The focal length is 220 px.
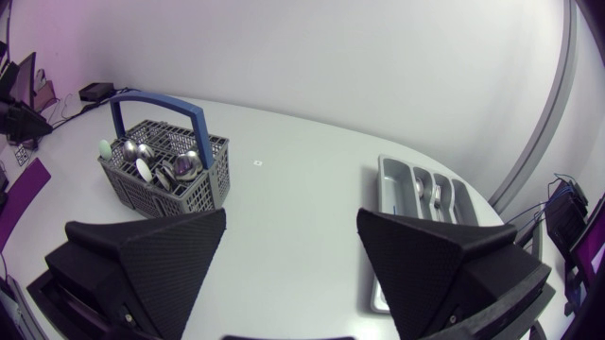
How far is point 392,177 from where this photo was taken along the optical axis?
50.8 cm

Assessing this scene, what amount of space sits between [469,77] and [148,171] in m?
0.854

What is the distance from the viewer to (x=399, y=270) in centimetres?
6.3

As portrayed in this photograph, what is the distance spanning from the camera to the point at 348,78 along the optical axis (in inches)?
23.91

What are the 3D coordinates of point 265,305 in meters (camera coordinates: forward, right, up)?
(0.255, -0.041, -0.210)

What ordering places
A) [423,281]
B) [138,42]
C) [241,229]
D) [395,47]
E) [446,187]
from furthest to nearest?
[138,42] → [395,47] → [446,187] → [241,229] → [423,281]

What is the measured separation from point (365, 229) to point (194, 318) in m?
0.286

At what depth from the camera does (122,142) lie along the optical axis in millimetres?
303

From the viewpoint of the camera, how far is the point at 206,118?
631mm

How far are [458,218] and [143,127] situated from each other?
75.5cm

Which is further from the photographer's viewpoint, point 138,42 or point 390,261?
point 138,42

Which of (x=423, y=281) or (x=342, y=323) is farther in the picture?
(x=342, y=323)

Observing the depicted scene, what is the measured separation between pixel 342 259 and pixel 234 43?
663mm

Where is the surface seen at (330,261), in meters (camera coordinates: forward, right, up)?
(0.327, 0.061, -0.170)

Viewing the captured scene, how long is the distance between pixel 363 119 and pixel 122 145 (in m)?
0.668

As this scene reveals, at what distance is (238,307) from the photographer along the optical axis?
24.6 centimetres

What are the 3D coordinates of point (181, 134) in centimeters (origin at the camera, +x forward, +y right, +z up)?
(34.7, -20.3, 4.5)

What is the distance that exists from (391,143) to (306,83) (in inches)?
13.47

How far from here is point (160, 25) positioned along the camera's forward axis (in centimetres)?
57.8

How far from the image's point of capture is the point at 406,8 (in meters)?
0.428

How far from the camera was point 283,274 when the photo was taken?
30.0 cm

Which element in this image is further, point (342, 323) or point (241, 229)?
point (241, 229)

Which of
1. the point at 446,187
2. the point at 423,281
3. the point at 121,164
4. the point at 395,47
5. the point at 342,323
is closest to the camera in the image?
the point at 423,281
